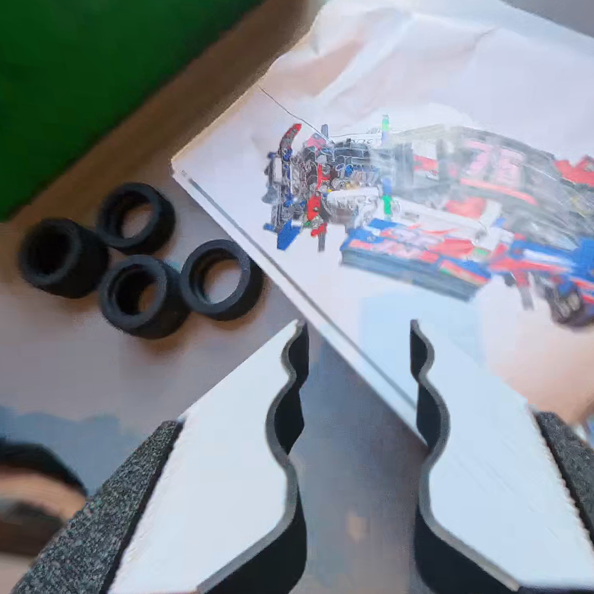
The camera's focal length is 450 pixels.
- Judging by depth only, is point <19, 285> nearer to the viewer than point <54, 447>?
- No.
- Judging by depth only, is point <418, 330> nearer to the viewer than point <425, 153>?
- Yes.
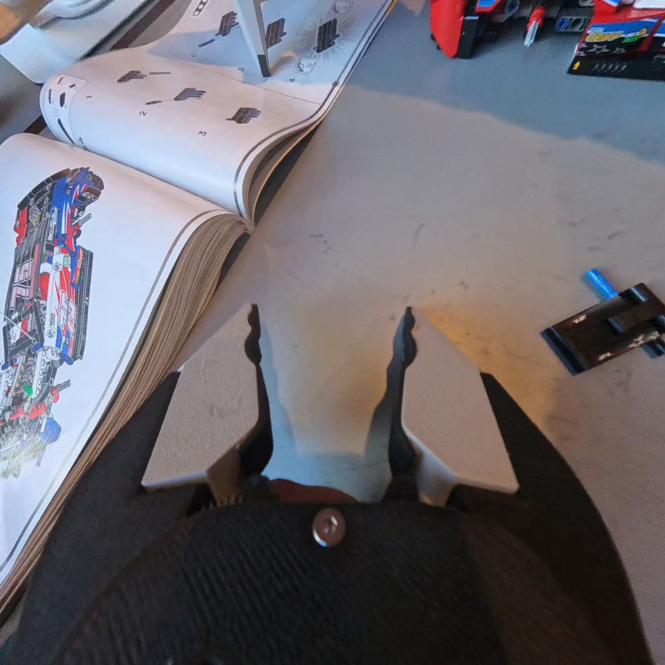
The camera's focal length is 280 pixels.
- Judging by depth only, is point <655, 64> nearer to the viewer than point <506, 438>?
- No.
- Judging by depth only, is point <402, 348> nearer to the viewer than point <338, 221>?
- Yes.
